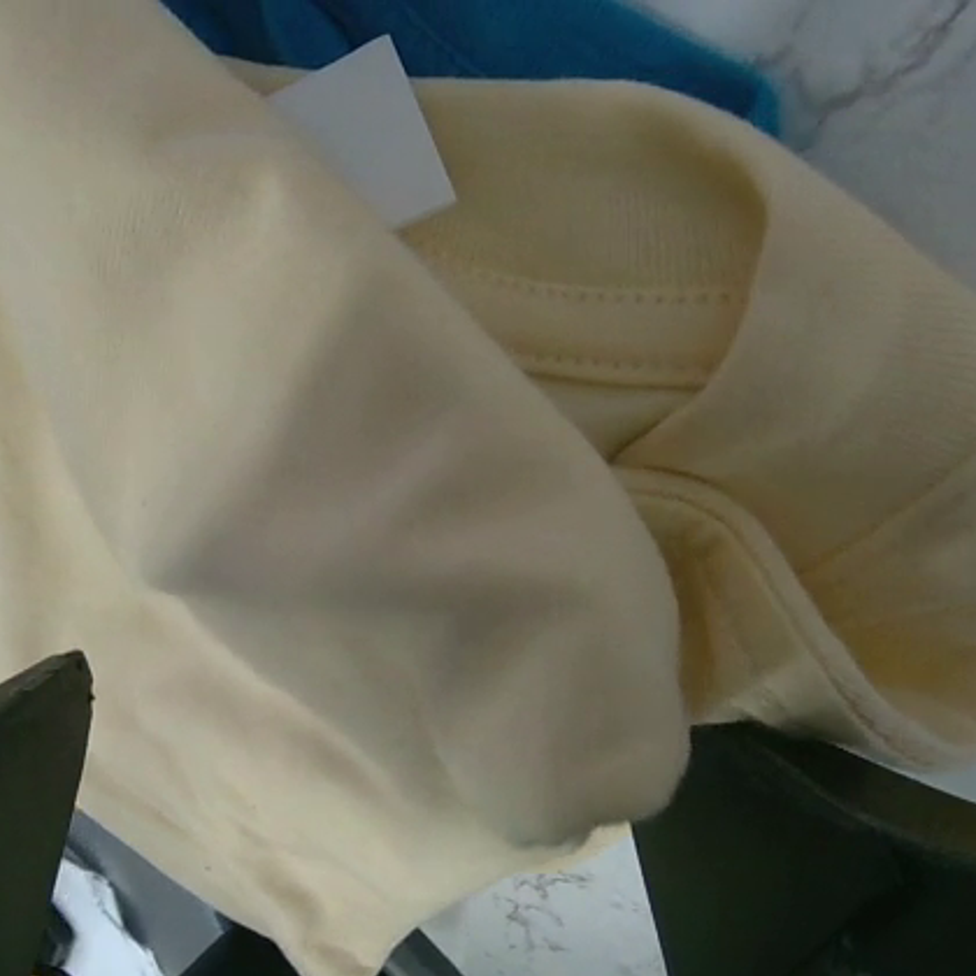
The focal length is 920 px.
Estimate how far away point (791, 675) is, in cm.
9.8
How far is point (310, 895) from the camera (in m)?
0.184
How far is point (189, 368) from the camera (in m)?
0.105
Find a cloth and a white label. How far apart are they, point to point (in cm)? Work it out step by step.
Cloth: pixel (135, 396), depth ≈ 11.3 cm
White label: pixel (356, 110), depth ≈ 10.6 cm
Gap in the image plane ≈ 4.2 cm
Depth gap = 11.3 - 10.6 = 0.7 cm
Straight-line distance = √(gap in the image plane² + depth gap²) = √(4.2² + 0.7²) = 4.3 cm
